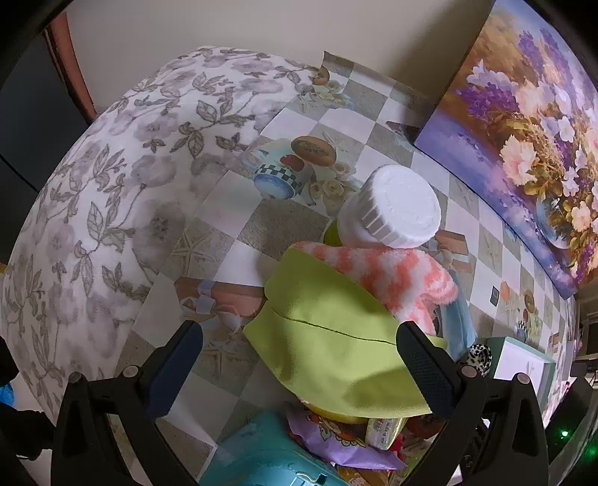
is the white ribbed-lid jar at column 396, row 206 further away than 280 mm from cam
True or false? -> false
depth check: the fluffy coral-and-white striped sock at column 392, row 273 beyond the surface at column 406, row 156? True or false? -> false
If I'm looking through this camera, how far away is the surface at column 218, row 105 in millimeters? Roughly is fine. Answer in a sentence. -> The z-distance from the camera to the surface at column 218, row 105 is 248 mm.
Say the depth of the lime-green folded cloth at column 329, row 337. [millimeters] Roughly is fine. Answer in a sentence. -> The distance between the lens and the lime-green folded cloth at column 329, row 337 is 130 mm.
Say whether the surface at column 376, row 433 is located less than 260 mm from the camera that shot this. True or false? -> true
